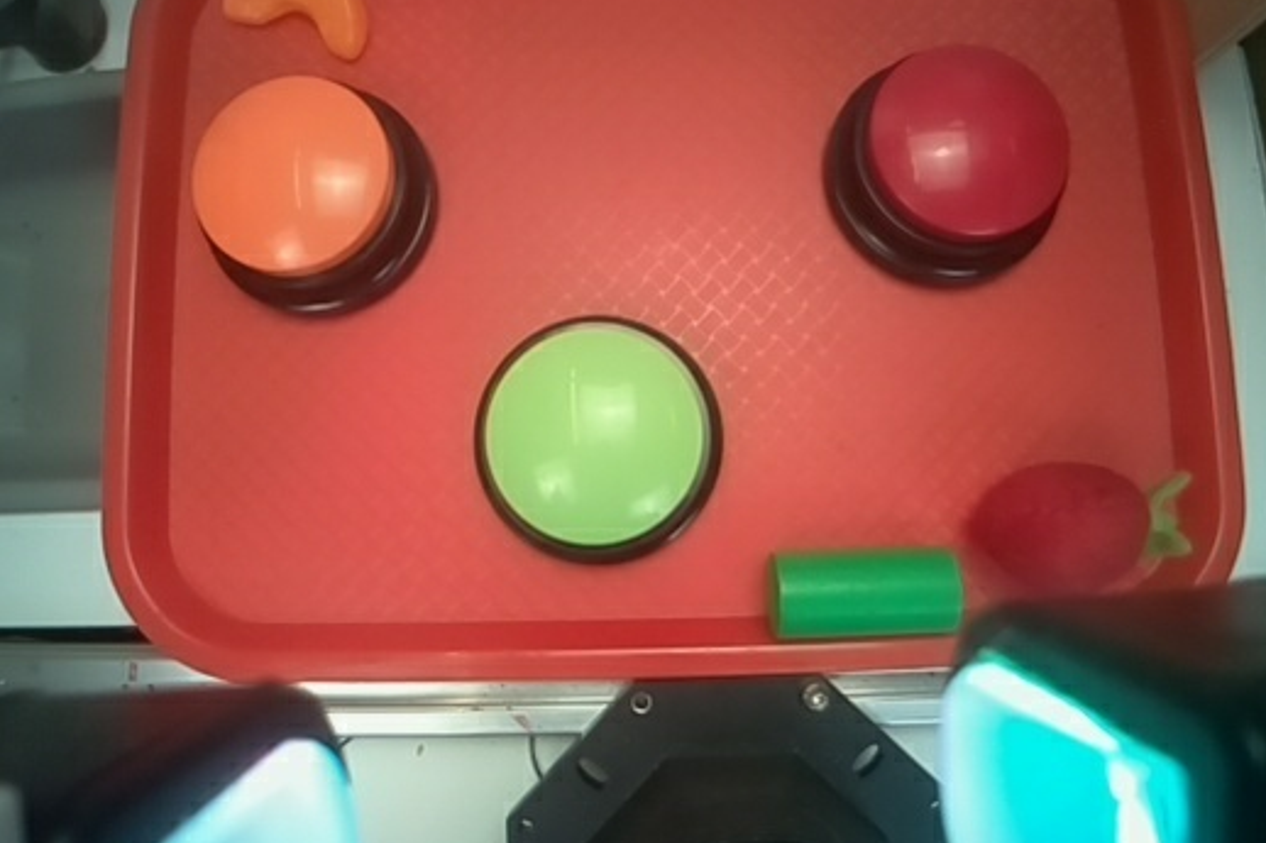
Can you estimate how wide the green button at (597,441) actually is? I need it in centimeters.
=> 7.8
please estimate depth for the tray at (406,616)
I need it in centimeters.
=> 29.0
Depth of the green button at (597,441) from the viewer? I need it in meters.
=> 0.260
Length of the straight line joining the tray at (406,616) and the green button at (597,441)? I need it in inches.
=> 3.9
